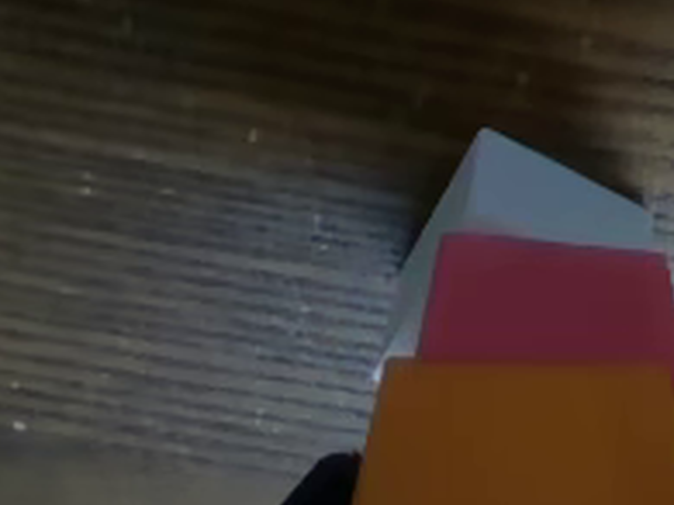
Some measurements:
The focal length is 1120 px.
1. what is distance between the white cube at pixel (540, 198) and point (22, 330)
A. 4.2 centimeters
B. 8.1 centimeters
B. 8.1 centimeters
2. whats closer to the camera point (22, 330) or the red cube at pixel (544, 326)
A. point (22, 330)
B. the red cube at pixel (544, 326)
B. the red cube at pixel (544, 326)
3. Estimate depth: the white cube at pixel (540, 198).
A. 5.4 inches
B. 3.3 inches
A. 5.4 inches
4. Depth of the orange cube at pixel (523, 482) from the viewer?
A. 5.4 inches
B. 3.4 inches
B. 3.4 inches
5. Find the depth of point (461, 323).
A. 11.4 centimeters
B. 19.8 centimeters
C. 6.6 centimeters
A. 11.4 centimeters
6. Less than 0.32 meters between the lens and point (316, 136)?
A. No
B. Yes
B. Yes
